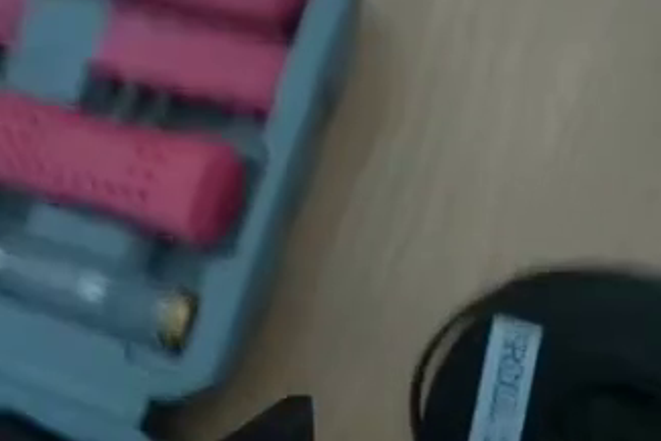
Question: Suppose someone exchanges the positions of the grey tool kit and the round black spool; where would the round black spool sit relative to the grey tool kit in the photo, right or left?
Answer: left

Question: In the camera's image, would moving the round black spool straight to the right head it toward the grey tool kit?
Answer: no

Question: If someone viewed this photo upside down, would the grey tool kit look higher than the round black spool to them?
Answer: no

